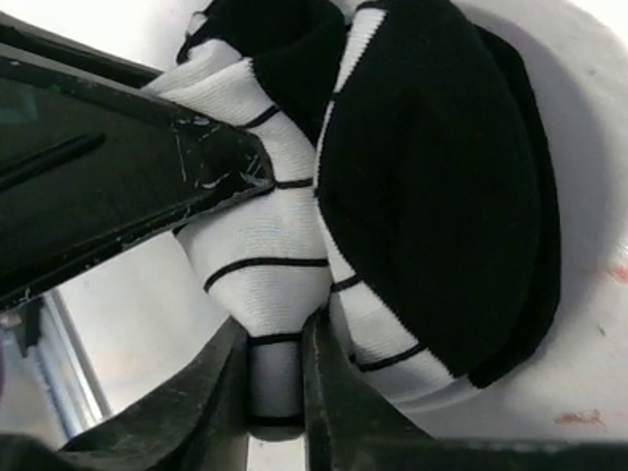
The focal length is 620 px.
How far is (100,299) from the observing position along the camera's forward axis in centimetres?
30.5

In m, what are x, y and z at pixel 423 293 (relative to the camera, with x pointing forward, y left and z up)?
(0.113, -0.020, -0.011)

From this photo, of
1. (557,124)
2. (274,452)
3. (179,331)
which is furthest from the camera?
(179,331)

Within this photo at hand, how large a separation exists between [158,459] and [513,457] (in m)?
0.042

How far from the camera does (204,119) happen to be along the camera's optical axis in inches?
4.97

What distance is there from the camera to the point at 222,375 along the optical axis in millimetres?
101

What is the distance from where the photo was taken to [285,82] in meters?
0.125

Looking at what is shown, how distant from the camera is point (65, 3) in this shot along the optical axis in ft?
0.914

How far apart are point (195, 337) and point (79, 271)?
0.095 m

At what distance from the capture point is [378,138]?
112 millimetres

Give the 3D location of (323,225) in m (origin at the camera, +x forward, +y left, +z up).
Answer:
(0.121, -0.002, 0.002)

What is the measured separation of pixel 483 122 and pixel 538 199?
0.050ft

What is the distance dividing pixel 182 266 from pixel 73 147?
10.1 cm

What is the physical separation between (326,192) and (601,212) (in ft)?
0.156

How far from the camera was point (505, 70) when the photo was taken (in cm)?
10.4

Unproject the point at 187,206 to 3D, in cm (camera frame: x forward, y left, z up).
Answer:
(13.1, 2.7, 0.6)

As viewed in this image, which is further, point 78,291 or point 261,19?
point 78,291

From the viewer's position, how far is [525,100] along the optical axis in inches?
4.05

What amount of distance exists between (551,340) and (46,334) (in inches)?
14.34

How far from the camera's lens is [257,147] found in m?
0.129

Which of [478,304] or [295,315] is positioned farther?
[295,315]

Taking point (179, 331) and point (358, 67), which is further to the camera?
point (179, 331)

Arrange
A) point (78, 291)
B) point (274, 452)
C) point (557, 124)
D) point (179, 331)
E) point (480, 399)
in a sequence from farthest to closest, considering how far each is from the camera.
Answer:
point (78, 291), point (179, 331), point (274, 452), point (480, 399), point (557, 124)
